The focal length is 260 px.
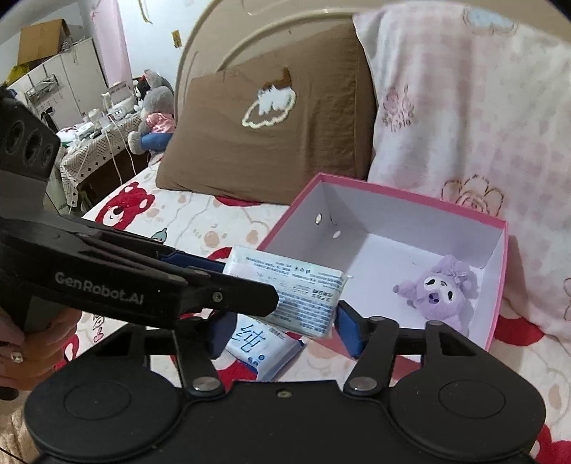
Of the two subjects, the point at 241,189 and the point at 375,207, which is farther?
the point at 241,189

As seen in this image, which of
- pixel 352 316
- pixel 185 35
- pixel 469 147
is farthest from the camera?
pixel 185 35

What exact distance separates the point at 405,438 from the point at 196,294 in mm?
85

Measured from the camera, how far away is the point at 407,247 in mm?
385

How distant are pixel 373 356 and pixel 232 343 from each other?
0.31 meters

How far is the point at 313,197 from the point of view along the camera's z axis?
0.40m

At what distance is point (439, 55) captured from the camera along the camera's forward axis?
0.733 feet

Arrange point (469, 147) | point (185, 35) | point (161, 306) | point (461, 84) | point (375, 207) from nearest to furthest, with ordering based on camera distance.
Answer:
1. point (161, 306)
2. point (461, 84)
3. point (469, 147)
4. point (375, 207)
5. point (185, 35)

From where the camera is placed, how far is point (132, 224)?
2.146ft

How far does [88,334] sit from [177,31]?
1.14 m

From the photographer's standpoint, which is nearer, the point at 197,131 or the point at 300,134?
the point at 300,134

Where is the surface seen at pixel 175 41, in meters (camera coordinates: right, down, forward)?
(-0.470, -0.899, 0.827)

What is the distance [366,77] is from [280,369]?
0.47 metres

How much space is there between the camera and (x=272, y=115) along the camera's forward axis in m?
0.47

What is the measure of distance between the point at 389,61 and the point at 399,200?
0.676ft

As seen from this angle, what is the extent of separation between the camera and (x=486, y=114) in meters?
0.22

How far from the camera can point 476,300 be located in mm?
293

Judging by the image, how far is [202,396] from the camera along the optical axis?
2.06 inches

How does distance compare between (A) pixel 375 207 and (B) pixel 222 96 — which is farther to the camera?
(B) pixel 222 96

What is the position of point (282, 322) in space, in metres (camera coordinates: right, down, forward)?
(0.000, 0.038, 0.134)

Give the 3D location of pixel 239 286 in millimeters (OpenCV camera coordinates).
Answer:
(-19, 17, 116)

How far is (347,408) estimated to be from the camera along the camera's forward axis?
0.160 ft

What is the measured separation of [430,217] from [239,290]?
0.993 ft
